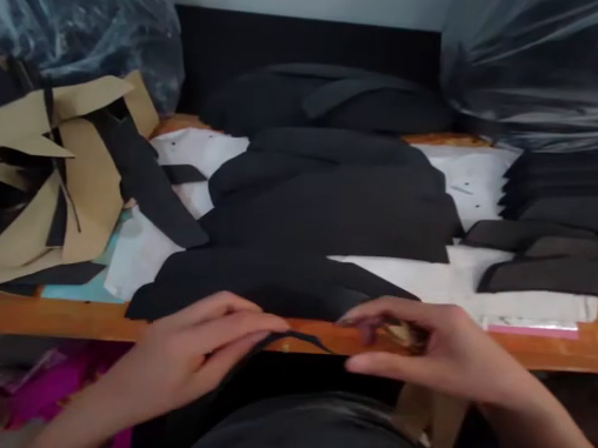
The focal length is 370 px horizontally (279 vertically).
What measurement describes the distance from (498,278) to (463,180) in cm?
16.2

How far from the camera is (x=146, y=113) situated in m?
0.440

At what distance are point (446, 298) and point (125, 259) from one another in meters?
0.334

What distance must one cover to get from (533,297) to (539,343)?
0.063 m

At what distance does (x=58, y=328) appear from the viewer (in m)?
0.354

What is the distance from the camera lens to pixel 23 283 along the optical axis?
365 mm

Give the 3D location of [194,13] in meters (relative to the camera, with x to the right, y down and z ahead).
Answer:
(-0.158, -0.422, 0.649)

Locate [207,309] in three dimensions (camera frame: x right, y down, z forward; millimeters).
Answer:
(-59, 74, 235)

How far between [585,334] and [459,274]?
0.151m

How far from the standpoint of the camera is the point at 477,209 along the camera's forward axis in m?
0.428

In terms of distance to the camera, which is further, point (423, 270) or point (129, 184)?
point (129, 184)

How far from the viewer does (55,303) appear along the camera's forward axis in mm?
360

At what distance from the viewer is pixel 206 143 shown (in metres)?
0.464

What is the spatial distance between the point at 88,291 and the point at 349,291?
0.257 m

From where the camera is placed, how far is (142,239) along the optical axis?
39.6cm

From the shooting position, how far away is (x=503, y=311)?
1.183 feet

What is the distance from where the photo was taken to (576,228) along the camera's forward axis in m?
0.395

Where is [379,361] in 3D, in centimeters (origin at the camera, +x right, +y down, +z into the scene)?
(4.9, 10.9, 20.7)

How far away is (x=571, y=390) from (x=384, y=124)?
104.5cm
